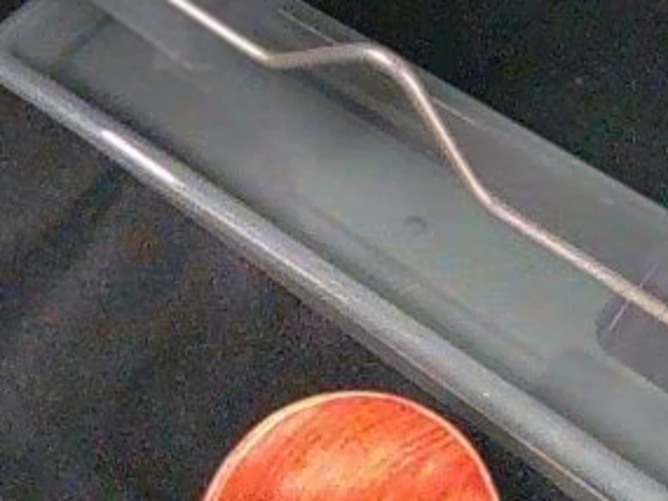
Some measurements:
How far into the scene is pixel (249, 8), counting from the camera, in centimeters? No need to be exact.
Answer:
around 20 cm
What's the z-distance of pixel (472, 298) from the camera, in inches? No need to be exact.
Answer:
around 9 in
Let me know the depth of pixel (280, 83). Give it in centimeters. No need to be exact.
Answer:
around 24 cm
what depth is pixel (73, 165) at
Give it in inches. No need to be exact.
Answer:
around 9 in
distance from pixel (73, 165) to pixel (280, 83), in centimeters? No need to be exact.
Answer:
around 6 cm
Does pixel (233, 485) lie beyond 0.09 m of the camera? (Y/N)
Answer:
Y
